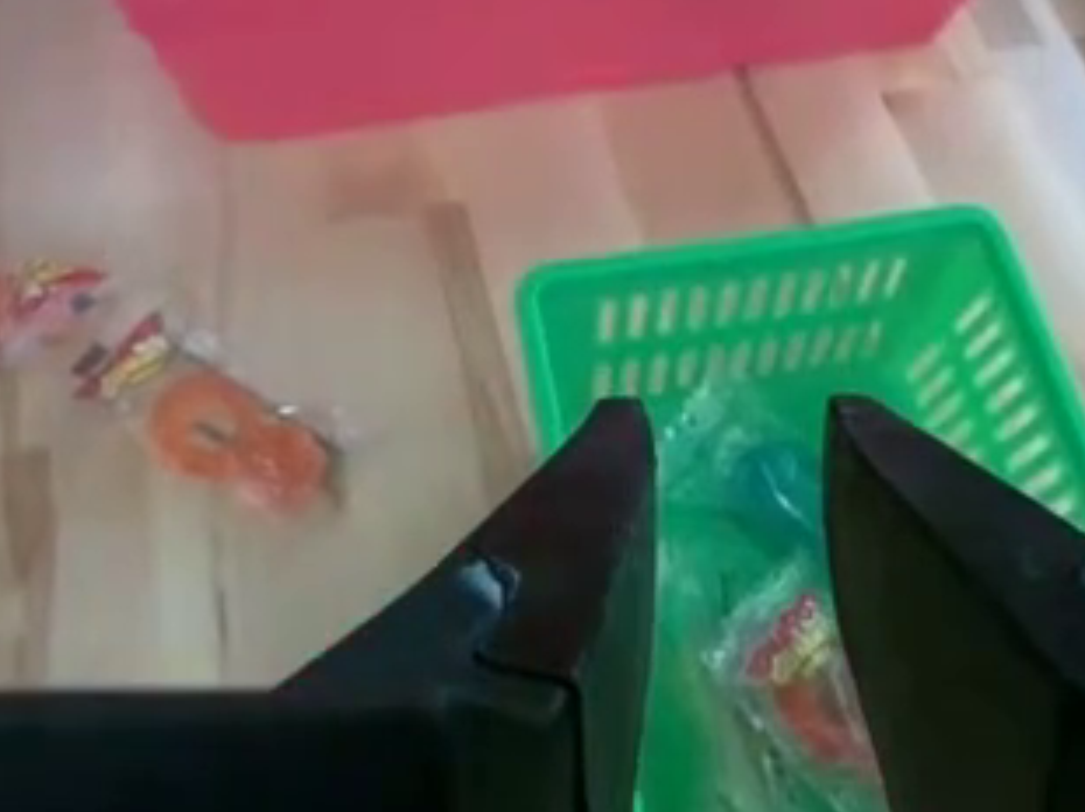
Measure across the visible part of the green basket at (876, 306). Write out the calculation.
True size ≈ 11.8 cm
Opposite edges: (521, 285), (1072, 386)
Size in pixels = √((1072 - 521)² + (386 - 285)²) = 560 px
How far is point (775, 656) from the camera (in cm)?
23.9
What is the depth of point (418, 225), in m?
0.309
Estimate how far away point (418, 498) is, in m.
0.271
